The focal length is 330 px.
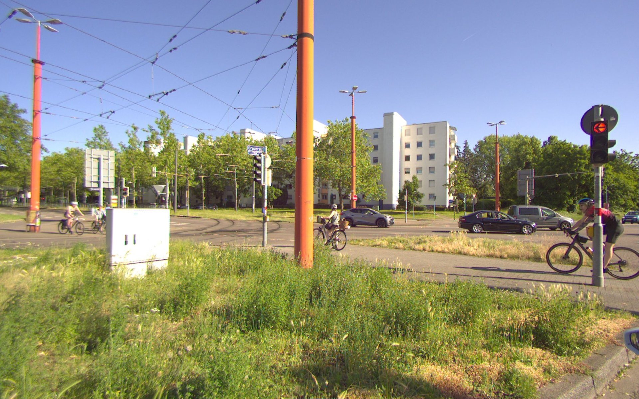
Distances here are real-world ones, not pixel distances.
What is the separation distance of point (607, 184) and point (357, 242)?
7008 centimetres

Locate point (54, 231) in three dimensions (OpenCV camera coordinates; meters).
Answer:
(-15.27, 1.63, 18.73)

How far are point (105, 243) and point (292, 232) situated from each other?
12.5ft

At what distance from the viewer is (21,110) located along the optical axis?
56860 millimetres

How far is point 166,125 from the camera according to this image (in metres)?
45.5

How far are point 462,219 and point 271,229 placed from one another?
1235 cm

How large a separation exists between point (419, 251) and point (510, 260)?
2.63 meters

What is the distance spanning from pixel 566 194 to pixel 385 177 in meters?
32.5

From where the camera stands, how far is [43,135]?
66.5 ft

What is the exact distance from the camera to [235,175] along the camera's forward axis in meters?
66.6

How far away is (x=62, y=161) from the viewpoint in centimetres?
6067

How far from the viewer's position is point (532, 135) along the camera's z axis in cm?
7611

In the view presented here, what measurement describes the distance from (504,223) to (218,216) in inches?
1136

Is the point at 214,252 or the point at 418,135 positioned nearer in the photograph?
the point at 214,252

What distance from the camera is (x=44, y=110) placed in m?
20.4

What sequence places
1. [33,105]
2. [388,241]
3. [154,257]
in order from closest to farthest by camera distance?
1. [154,257]
2. [388,241]
3. [33,105]

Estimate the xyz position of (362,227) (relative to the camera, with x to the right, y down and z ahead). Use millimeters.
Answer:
(2826, 1731, 22618)

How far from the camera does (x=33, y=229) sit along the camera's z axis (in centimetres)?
1973

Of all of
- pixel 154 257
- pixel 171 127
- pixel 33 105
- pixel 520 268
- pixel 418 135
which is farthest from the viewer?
pixel 418 135

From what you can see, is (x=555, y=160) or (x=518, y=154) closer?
(x=555, y=160)

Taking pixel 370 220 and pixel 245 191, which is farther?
pixel 245 191

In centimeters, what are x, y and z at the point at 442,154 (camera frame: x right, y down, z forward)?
(2555, -968, 6961)

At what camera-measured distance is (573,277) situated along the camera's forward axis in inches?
272
